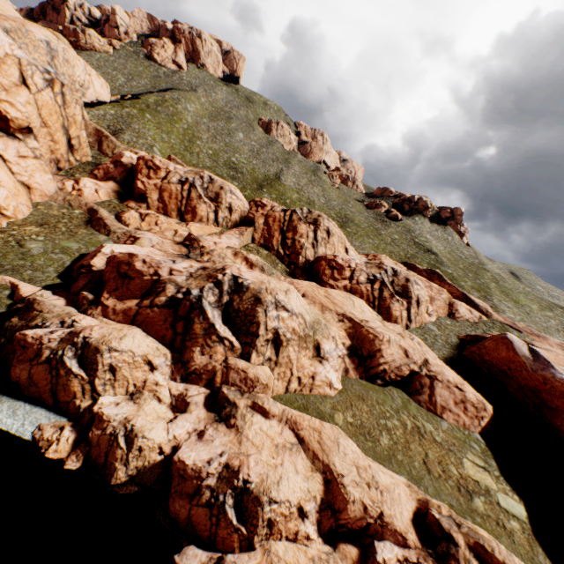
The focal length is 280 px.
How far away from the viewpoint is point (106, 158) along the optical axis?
47.4 meters

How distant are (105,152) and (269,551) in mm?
56955

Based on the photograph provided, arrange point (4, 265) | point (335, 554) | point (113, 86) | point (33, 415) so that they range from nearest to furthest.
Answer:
point (335, 554)
point (33, 415)
point (4, 265)
point (113, 86)

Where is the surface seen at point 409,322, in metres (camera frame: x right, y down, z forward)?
(16.93, 5.33, 37.50)

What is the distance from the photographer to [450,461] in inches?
867

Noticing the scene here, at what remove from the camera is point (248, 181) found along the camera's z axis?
2537 inches

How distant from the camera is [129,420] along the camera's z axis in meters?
15.4

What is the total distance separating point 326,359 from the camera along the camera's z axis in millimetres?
24922

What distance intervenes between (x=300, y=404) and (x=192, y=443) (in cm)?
877

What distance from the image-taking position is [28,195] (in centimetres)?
3234

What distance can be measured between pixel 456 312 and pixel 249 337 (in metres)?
38.9

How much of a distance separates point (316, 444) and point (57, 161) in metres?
47.6

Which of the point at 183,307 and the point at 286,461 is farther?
the point at 183,307

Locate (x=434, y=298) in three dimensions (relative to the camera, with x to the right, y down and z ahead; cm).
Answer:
(2426, 260, 4500)

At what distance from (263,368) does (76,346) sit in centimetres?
1169

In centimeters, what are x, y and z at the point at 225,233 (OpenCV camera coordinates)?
(-814, -688, 4038)

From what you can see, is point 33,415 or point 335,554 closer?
point 335,554

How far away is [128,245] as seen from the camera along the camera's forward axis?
28.6 meters

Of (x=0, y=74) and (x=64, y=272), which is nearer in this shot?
(x=64, y=272)

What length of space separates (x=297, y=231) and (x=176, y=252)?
1854 cm

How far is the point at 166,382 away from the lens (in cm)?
1848

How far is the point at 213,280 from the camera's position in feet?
70.9

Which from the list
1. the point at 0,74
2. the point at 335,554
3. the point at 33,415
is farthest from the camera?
the point at 0,74
